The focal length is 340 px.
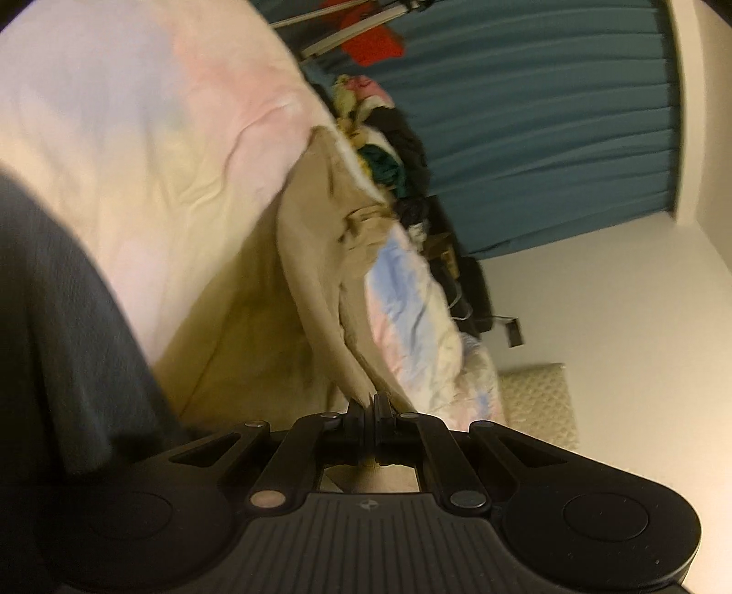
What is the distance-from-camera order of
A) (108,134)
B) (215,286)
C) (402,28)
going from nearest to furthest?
(108,134)
(215,286)
(402,28)

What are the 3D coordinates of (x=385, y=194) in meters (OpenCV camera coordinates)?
(0.057, -0.553, 1.467)

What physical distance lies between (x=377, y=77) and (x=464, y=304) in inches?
48.93

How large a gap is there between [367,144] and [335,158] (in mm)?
813

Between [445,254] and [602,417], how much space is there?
1209 millimetres

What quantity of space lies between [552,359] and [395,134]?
1.420 meters

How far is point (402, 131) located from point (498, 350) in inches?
52.39

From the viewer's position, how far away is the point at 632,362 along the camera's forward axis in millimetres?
1444

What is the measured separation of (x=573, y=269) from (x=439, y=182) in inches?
40.96

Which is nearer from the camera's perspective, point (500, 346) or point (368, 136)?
point (368, 136)

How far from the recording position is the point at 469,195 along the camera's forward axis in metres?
1.950

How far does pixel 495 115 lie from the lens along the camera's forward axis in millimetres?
1512

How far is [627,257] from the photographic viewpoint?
1.767 metres

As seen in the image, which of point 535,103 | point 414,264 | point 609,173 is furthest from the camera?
point 609,173

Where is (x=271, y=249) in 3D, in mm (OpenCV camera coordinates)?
(-122, -82, 392)

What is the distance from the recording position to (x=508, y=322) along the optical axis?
77.97 inches

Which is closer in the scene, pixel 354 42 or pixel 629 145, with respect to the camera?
pixel 354 42

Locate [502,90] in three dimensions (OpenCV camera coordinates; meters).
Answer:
(0.665, -1.171, 1.383)

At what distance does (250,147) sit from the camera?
39.7 cm

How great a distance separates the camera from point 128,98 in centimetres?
21.1

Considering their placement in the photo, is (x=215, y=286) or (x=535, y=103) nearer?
(x=215, y=286)

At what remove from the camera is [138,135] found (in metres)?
0.227

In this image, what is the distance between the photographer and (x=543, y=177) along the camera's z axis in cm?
178.0
